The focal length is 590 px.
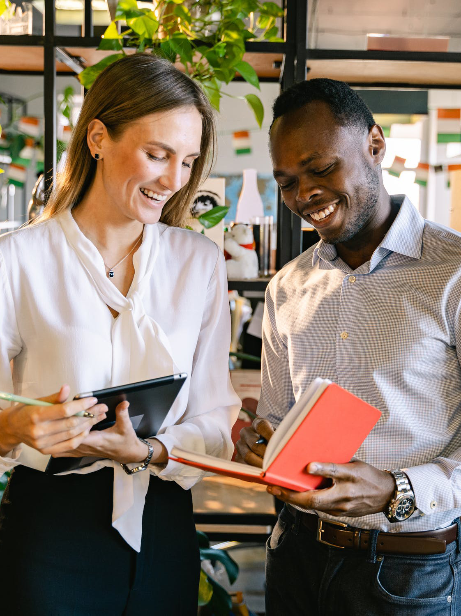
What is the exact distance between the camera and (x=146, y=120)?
49.7 inches

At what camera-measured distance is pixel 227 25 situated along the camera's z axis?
78.7 inches

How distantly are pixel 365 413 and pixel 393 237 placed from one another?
19.7 inches

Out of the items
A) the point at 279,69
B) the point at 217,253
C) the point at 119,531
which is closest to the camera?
the point at 119,531

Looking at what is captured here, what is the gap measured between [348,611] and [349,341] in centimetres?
57

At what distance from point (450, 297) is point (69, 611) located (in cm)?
100

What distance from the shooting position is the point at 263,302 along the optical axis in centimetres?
284

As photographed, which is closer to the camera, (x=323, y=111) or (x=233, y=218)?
(x=323, y=111)

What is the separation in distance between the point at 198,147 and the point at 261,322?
139 cm

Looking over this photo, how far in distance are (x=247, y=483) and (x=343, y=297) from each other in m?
1.56

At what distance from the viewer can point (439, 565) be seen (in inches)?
47.8

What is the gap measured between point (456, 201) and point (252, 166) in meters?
1.92

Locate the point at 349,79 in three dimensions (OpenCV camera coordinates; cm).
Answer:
(47, -90, 232)

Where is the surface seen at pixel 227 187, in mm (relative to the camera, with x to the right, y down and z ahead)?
(-23, -781, 3830)

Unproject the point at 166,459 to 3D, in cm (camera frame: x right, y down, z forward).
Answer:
(-13, 32, 124)

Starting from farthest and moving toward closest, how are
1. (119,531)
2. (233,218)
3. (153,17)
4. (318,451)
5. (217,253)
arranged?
(233,218), (153,17), (217,253), (119,531), (318,451)

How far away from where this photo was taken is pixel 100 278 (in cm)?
129

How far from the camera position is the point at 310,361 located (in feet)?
4.57

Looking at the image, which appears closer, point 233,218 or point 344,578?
point 344,578

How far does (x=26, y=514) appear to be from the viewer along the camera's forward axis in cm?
123

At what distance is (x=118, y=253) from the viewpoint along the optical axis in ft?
4.54

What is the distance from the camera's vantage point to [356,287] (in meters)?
1.35
